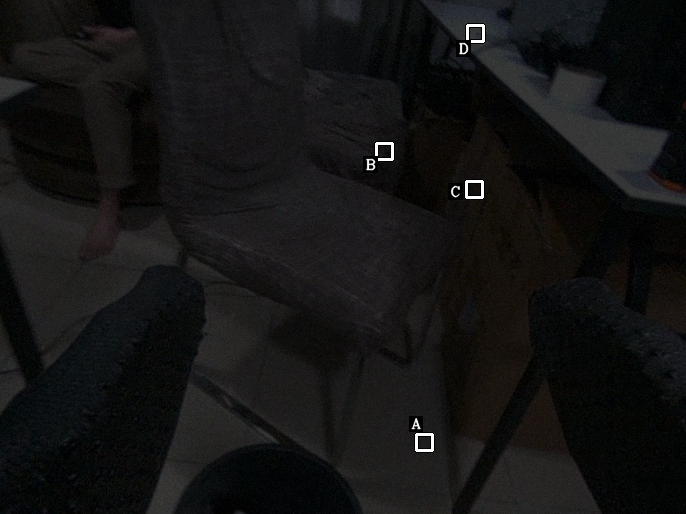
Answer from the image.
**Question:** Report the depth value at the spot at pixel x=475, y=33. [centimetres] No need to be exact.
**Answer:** 128

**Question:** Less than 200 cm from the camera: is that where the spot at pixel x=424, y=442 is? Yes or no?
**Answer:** yes

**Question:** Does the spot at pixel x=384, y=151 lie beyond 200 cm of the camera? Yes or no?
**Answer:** no

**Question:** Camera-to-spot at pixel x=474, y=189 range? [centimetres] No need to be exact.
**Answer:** 120

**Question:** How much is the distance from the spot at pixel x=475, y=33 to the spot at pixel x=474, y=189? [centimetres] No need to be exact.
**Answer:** 42

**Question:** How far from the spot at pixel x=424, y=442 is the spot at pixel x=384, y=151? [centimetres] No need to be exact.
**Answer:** 66

